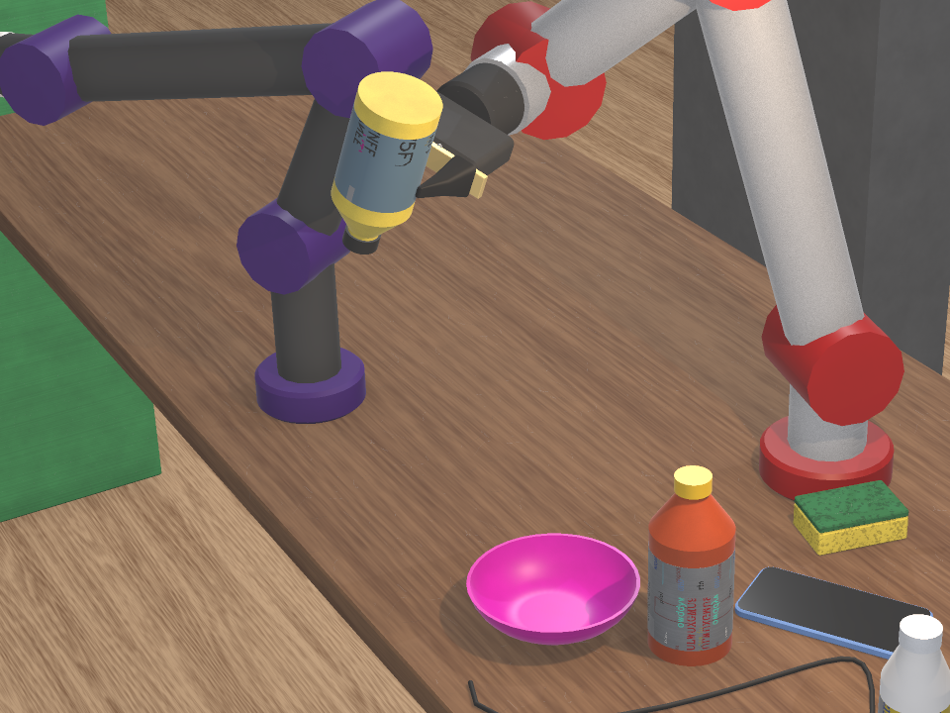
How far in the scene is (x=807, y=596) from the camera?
176.0 centimetres

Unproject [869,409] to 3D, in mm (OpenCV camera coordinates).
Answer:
(350, 47, 1862)

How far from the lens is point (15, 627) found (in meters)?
3.09

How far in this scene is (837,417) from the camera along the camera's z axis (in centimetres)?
185.6

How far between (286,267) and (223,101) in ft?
2.96

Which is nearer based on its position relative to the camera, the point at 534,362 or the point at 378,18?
the point at 378,18

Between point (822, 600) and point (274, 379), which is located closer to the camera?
point (822, 600)

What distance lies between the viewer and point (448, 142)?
5.601 feet

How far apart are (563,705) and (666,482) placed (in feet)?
1.13

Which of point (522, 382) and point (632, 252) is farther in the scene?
point (632, 252)

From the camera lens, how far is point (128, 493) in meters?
3.41

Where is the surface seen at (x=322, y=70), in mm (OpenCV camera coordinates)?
(-136, -253, 1859)

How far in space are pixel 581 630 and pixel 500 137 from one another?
40.9cm

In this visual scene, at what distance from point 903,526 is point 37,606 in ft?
5.50

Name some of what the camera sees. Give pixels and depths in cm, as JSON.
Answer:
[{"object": "bowl", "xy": [553, 587], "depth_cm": 179.1}, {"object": "phone", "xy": [825, 611], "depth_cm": 174.1}]

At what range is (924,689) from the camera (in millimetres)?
1483

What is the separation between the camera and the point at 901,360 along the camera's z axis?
6.063 feet

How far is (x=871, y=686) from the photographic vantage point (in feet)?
5.43
